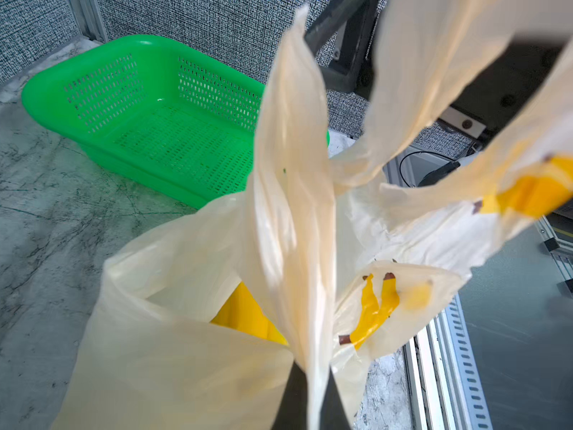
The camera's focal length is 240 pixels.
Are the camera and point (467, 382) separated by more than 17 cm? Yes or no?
yes
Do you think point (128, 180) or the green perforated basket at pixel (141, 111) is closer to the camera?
point (128, 180)
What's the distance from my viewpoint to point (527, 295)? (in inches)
19.6 in
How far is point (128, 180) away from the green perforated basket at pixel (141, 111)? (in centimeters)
14.8 cm
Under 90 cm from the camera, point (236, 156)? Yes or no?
yes
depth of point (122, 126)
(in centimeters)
43.6 cm
